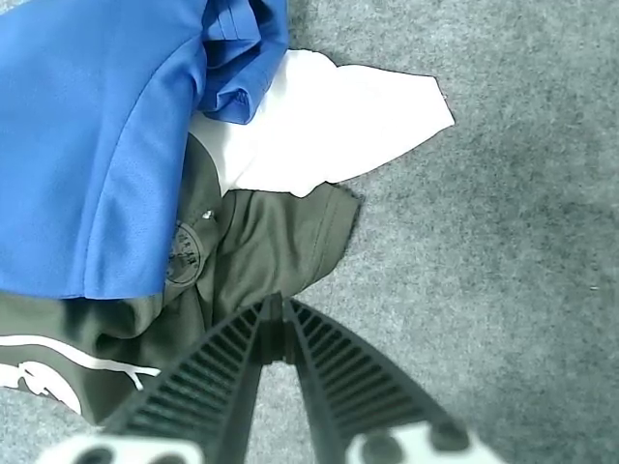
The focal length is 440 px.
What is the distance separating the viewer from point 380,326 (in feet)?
0.859

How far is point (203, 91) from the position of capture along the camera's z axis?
0.220 meters

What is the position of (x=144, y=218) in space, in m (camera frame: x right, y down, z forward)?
(-0.076, -0.007, 0.203)

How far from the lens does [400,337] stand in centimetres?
26.0

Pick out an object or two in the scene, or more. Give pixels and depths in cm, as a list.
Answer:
- white marking [39, 371]: 21.2 cm
- white shirt [329, 125]: 25.3 cm
- dark olive shirt [260, 241]: 25.9 cm
- blue shirt [97, 146]: 19.8 cm

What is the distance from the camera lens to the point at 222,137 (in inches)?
9.48

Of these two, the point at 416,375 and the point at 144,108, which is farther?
the point at 416,375

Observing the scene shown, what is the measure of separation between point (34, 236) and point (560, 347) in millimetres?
275

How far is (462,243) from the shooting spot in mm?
256

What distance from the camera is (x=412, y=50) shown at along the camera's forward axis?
0.861 feet

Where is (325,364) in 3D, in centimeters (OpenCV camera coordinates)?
(0.4, 2.9, 9.8)

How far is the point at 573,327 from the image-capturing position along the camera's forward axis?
0.247m

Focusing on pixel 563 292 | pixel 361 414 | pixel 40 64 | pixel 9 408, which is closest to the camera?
pixel 361 414

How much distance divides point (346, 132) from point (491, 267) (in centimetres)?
11.5

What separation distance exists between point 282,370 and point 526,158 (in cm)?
19.2

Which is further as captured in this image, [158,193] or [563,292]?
[563,292]

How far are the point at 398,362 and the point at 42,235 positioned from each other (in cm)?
19.9

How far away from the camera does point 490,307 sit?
25.3 cm
